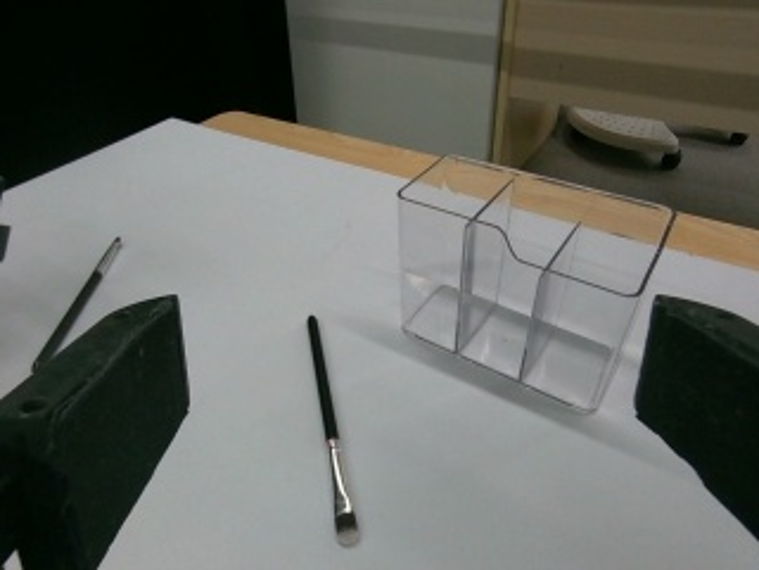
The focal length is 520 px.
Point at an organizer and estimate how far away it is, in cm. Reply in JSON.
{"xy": [541, 283], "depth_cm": 24.8}
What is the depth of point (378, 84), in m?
1.658
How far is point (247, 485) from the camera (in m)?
0.259
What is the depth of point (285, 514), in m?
0.247
